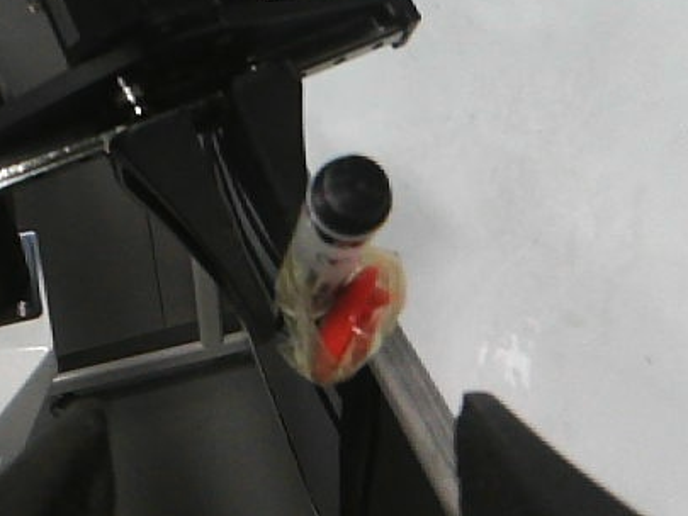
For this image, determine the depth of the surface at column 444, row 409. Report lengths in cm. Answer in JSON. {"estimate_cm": 32.1}
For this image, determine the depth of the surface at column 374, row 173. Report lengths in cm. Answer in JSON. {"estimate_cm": 15.8}
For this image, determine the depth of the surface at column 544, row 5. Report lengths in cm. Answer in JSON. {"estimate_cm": 38.2}
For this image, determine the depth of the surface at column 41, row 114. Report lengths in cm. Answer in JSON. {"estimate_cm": 22.0}
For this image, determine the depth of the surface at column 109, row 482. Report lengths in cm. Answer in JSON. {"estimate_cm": 10.1}
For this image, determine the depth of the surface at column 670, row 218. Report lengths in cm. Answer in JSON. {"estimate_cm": 30.2}
